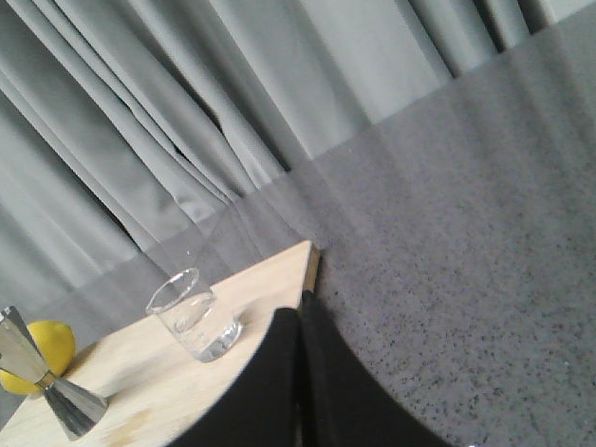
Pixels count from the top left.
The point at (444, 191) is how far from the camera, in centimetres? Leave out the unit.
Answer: 40.8
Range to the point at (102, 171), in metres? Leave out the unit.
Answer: 0.796
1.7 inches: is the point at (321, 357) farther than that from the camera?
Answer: yes
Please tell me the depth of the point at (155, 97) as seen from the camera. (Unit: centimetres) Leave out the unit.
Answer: 72.6
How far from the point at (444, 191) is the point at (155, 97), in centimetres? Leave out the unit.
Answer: 50.3
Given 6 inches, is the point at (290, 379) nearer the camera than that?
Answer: yes
